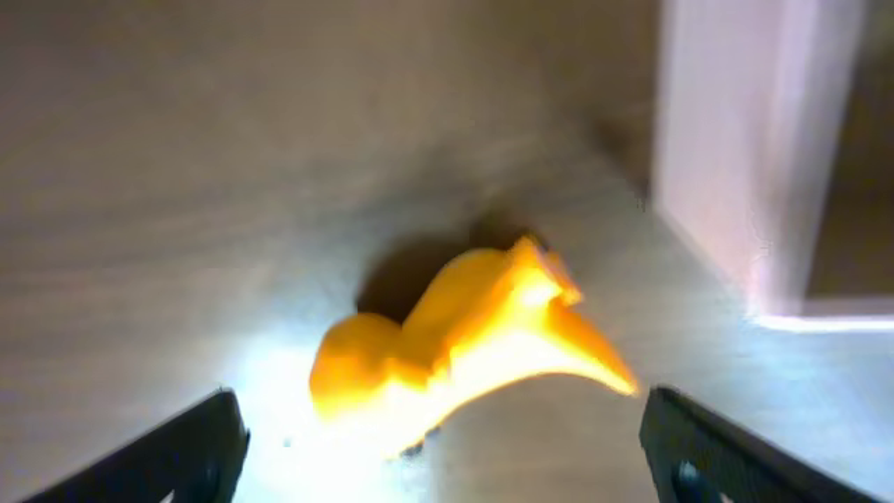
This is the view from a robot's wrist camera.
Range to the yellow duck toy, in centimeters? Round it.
It's 18cm away.
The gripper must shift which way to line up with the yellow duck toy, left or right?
Confirmed: right.
